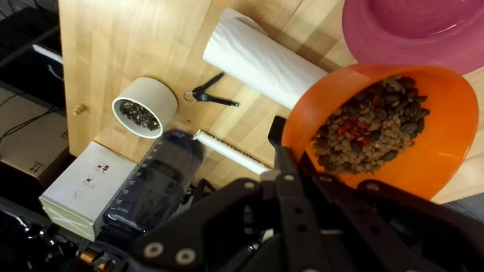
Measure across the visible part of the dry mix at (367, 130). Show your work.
Real size ≈ 8.0 cm
Edges: (321, 166), (418, 93)
Apparent size = √((418 − 321)² + (166 − 93)²) = 121 px
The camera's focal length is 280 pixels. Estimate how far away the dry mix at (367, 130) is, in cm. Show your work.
Distance from the camera = focal length × real size / apparent size = 280 × 8.0 / 121 = 18.5 cm
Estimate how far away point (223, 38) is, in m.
0.269
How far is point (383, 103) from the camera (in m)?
0.188
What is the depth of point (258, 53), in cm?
27.4
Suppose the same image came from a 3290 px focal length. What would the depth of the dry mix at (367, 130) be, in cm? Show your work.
Distance from the camera = focal length × real size / apparent size = 3290 × 8.0 / 121 = 217.5 cm
